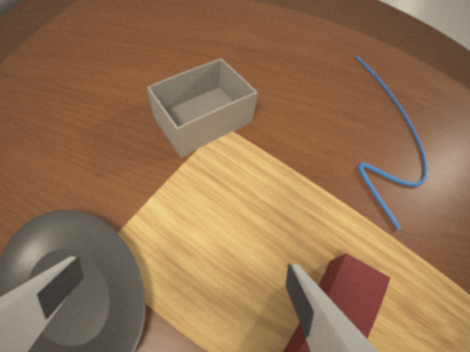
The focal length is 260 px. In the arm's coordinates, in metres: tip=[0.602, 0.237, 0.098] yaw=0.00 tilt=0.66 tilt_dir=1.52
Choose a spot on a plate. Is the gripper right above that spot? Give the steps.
Plate: at (92, 307)
Spot straight below the gripper: (192, 290)
Gap right in the image ≈ -0.093 m
Gap up in the image ≈ -0.025 m
Image right, in the arm's axes = (cos(yaw), sin(yaw)) = (cos(0.00), sin(0.00)) = (1.000, 0.000)
Image up, in the arm's axes = (-sin(yaw), cos(yaw)) = (0.000, 1.000)
Move = gap right × image right + gap up × image up = -0.093 × (1.000, 0.000) + (-0.025) × (0.000, 1.000) = (-0.093, -0.025) m
New position = tip + move = (0.602, 0.237) + (-0.093, -0.025) = (0.509, 0.212) m
Length of the move = √((-0.093)² + (-0.025)²) = 0.096 m
Lined up (within 0.02 m)? 0.096 ≥ 0.02, so no
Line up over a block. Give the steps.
Block: at (355, 301)
Spot straight below the gripper: (192, 290)
Gap right in the image ≈ 0.137 m
Gap up in the image ≈ -0.019 m
Image right, in the arm's axes = (cos(yaw), sin(yaw)) = (cos(0.00), sin(0.00)) = (1.000, 0.000)
Image up, in the arm's axes = (-sin(yaw), cos(yaw)) = (0.000, 1.000)
Move = gap right × image right + gap up × image up = 0.137 × (1.000, 0.000) + (-0.019) × (0.000, 1.000) = (0.137, -0.019) m
New position = tip + move = (0.602, 0.237) + (0.137, -0.019) = (0.739, 0.218) m
Length of the move = √(0.137² + (-0.019)²) = 0.138 m
Lined up already (within 0.02 m)? 0.138 ≥ 0.02, so no
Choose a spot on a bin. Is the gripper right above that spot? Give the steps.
Bin: at (200, 100)
Spot straight below the gripper: (192, 290)
Gap right in the image ≈ -0.003 m
Gap up in the image ≈ 0.227 m
Image right, in the arm's axes = (cos(yaw), sin(yaw)) = (cos(0.00), sin(0.00)) = (1.000, 0.000)
Image up, in the arm's axes = (-sin(yaw), cos(yaw)) = (0.000, 1.000)
Move = gap right × image right + gap up × image up = -0.003 × (1.000, 0.000) + 0.227 × (0.000, 1.000) = (-0.003, 0.227) m
New position = tip + move = (0.602, 0.237) + (-0.003, 0.227) = (0.599, 0.464) m
Length of the move = √((-0.003)² + 0.227²) = 0.227 m
Lined up (within 0.02 m)? 0.227 ≥ 0.02, so no
